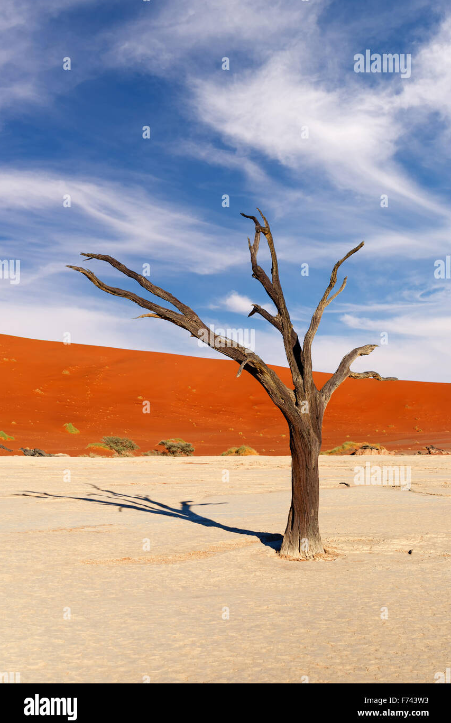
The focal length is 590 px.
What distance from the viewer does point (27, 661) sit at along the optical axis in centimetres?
491

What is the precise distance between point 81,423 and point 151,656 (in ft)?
120

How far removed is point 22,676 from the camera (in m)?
4.59

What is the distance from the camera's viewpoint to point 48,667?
4797 mm

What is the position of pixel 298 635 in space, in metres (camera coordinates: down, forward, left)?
(2.61, 5.60, -0.70)

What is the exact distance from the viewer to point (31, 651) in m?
5.15

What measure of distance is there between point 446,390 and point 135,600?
67182 millimetres

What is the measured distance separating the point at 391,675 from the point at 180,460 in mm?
19583

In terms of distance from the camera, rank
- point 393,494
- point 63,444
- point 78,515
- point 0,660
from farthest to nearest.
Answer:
point 63,444
point 393,494
point 78,515
point 0,660

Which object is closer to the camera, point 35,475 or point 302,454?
point 302,454

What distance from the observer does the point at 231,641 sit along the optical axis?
17.8 ft

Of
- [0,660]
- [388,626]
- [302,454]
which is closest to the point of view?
[0,660]

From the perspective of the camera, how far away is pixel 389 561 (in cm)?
859

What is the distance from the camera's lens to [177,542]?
9.85 m

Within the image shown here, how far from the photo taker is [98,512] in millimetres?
12726

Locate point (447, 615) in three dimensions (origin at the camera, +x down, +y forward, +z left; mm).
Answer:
(2661, 6147, -2319)

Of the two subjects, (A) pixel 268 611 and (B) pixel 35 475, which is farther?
(B) pixel 35 475

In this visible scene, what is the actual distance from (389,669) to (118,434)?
109 ft

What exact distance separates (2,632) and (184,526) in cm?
590

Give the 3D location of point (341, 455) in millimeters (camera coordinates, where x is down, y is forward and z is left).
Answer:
(4278, 26618, -5266)

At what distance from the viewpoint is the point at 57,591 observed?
23.0 ft

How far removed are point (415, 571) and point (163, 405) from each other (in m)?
44.9

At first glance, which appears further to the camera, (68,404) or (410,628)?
(68,404)
